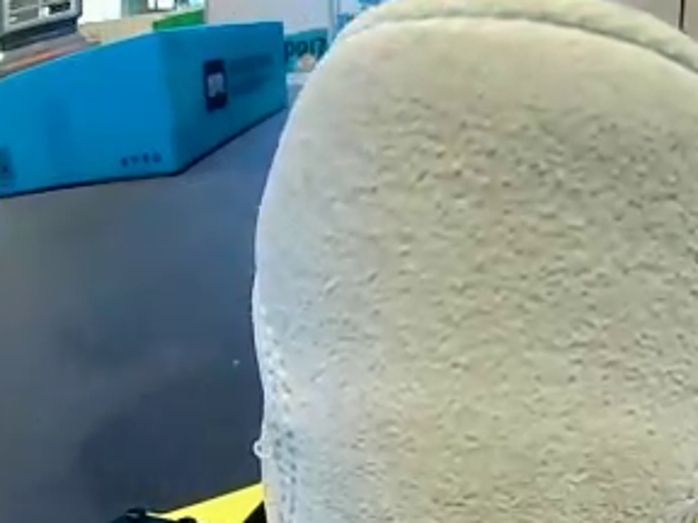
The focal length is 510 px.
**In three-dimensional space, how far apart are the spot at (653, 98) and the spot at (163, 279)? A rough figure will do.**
11 inches.

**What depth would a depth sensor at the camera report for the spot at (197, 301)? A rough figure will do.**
10 inches.

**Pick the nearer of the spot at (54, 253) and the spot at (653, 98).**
The spot at (653, 98).

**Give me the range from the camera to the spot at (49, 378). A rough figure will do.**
8 inches.

